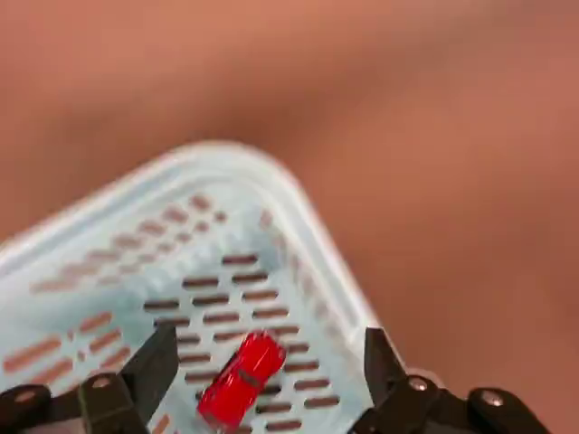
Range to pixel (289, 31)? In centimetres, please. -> 38.1
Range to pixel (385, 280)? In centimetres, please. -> 37.8
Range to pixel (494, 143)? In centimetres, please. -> 38.7
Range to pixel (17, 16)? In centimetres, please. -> 36.5
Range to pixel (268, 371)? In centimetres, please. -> 34.8
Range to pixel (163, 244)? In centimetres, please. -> 30.9
